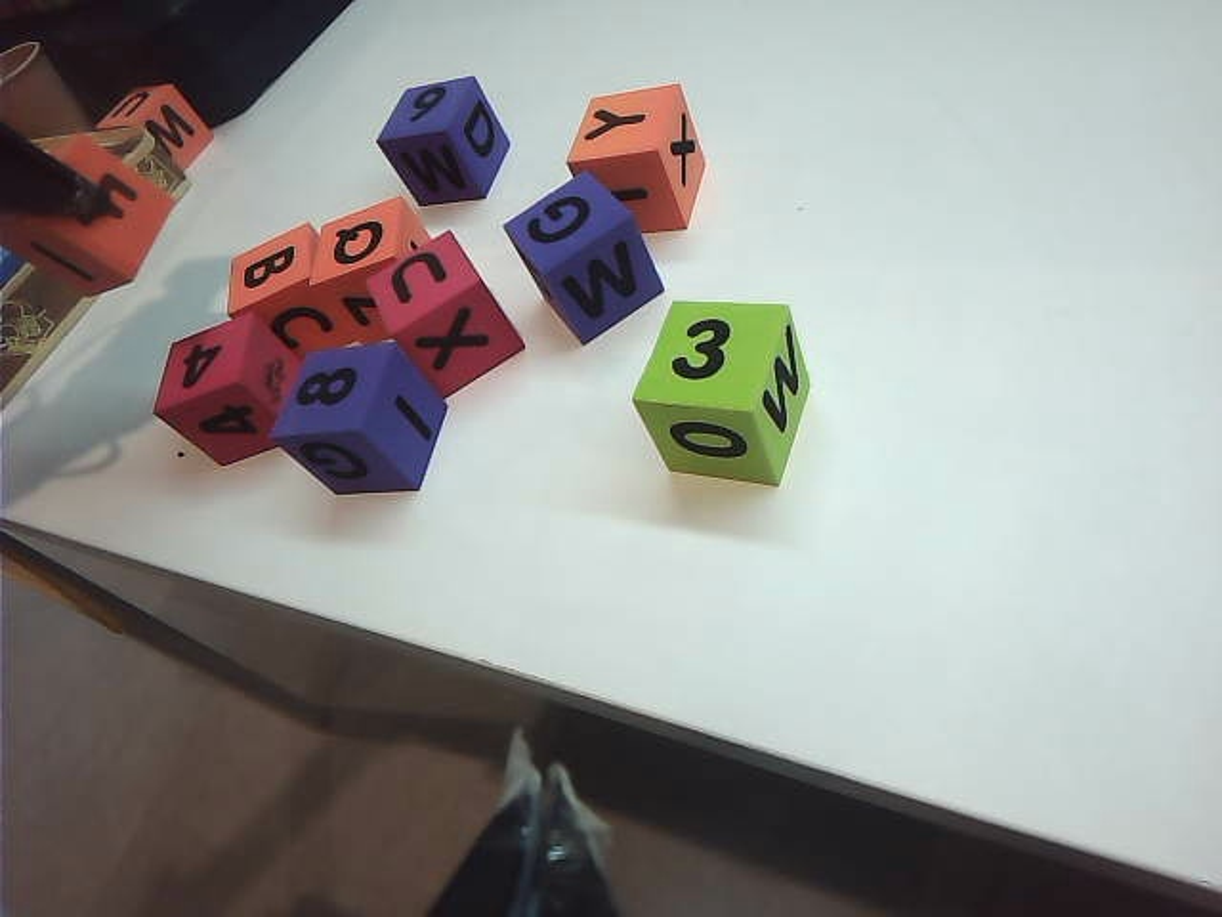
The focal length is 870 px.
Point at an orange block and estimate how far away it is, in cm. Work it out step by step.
Pixel: (634, 142)
Edge pixels: (624, 92), (647, 229)
Size in pixels = √((647 − 624)² + (229 − 92)²) = 139 px
Physical size ≈ 7.0 cm
Depth = focal length × physical size / size in pixels = 870 × 7.0 / 139 = 43.8 cm
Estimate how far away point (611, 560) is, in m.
0.352
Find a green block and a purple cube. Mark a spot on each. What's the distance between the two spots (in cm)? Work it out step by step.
Green block: pixel (718, 400), depth ≈ 31.5 cm
Purple cube: pixel (363, 415), depth ≈ 37.8 cm
Offset across the image ≈ 14.8 cm
Depth offset = 37.8 − 31.5 = 6.3 cm
Distance = √(offset across the image² + depth offset²) = √(14.8² + 6.3²) = 16.1 cm
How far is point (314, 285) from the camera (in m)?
0.453
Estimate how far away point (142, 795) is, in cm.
132.5
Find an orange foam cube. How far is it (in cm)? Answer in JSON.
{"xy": [159, 109], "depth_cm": 68.1}
